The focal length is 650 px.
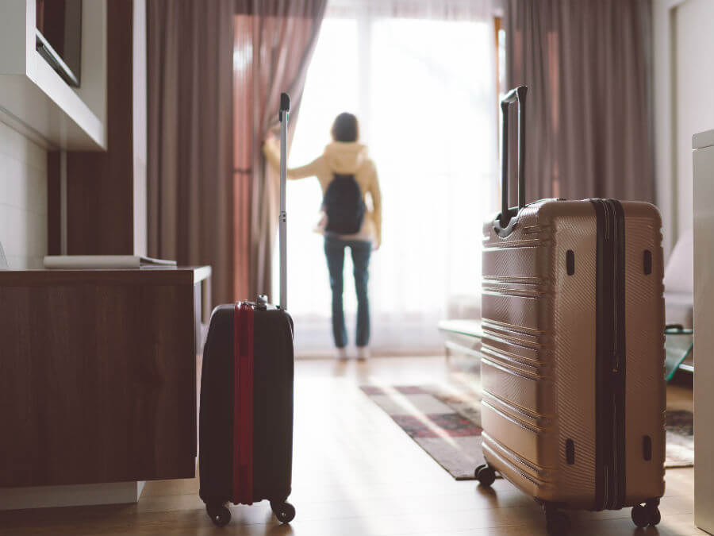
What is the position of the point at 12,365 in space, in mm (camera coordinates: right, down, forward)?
(-691, 195, 1299)

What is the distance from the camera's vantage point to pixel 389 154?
14.0 ft

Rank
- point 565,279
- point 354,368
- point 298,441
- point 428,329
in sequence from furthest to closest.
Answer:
point 428,329 → point 354,368 → point 298,441 → point 565,279

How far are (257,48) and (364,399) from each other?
238 cm

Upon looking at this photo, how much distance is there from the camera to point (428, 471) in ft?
5.62

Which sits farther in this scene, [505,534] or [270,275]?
[270,275]

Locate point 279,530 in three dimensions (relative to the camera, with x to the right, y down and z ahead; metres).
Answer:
(-0.15, 0.53, 1.30)

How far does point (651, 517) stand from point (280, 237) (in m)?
0.95

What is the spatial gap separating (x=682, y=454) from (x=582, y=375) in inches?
33.6

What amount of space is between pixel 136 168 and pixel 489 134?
2.63 metres

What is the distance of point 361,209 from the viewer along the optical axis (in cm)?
385

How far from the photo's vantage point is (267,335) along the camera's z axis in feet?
4.31

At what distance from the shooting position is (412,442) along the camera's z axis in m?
2.01

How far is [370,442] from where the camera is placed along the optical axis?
202cm

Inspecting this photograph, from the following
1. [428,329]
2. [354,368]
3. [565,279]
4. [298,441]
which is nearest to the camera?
[565,279]

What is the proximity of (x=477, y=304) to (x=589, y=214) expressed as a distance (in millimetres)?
2330

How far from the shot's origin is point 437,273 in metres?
4.27

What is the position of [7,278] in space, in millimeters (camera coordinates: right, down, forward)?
(-693, 20, 1286)

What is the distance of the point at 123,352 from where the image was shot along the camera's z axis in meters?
1.33

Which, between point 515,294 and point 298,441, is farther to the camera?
point 298,441

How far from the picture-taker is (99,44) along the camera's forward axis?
223 centimetres

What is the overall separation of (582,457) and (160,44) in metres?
3.52
